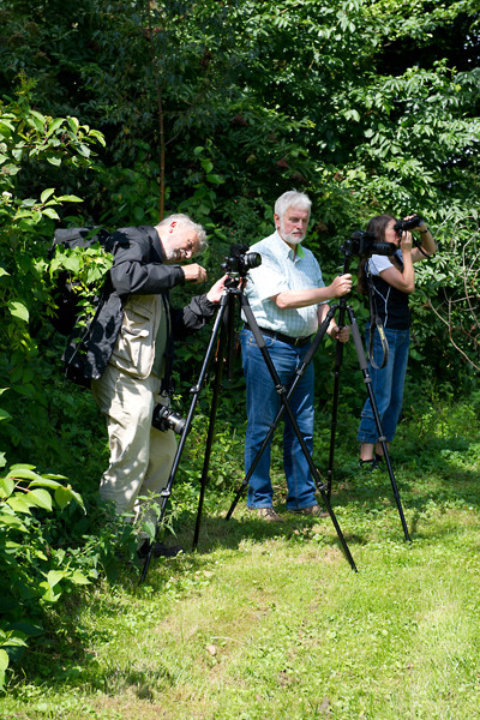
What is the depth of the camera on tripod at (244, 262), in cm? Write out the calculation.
Edges: (230, 247), (260, 265)
Physical span ≈ 17.5 cm
Span in the image = √((260 - 230)² + (265 - 247)²) = 35 px
Focal length ≈ 750 px
Depth = focal length · physical span / span in the image = 750 · 17.5 / 35 = 375.0 cm
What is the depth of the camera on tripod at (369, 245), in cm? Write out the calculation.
Edges: (341, 248), (397, 248)
Physical span ≈ 32.7 cm
Span in the image = 397 - 341 = 56 px
Depth = focal length · physical span / span in the image = 750 · 32.7 / 56 = 437.9 cm
